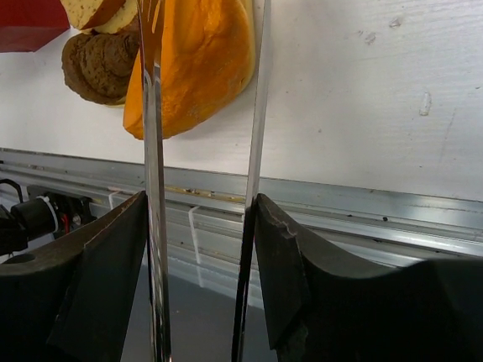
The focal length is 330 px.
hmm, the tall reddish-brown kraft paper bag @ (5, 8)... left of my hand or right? Pretty sure it's left.
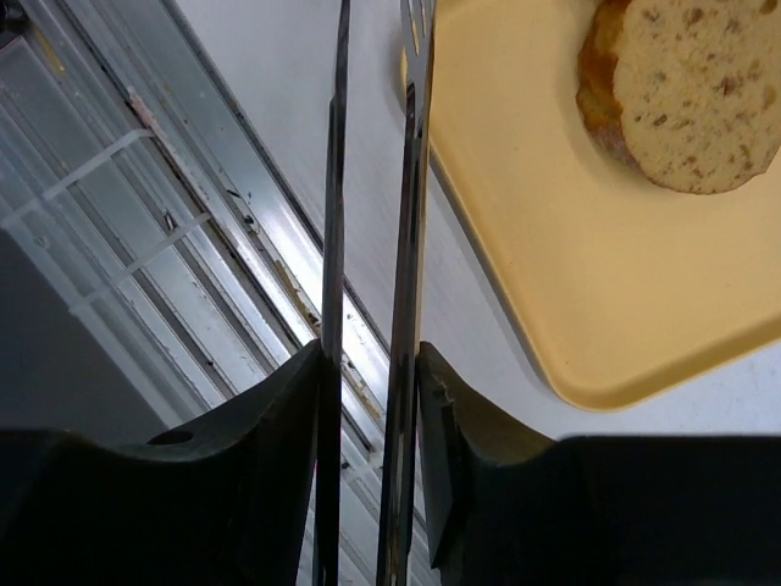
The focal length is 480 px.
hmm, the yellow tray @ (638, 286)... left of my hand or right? Pretty sure it's right.
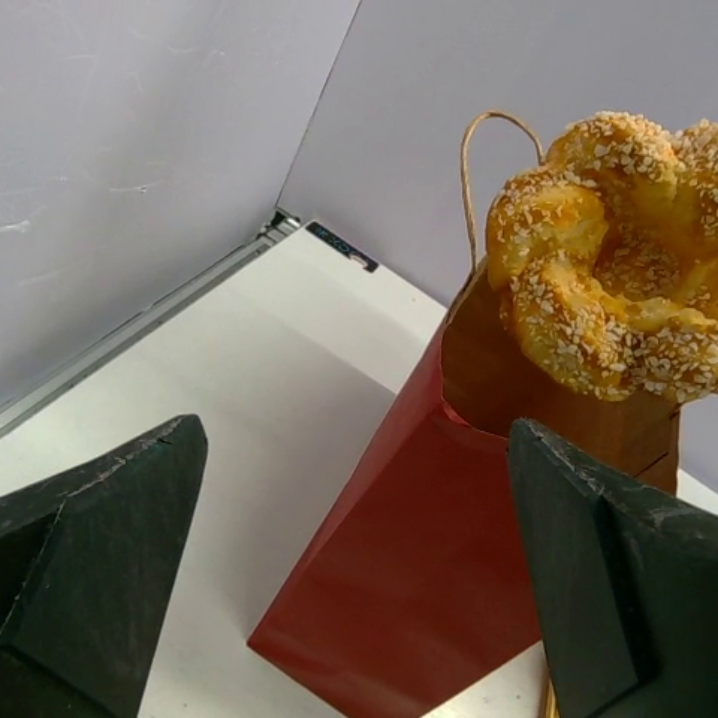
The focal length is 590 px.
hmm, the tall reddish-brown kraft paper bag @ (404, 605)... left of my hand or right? Pretty sure it's right.
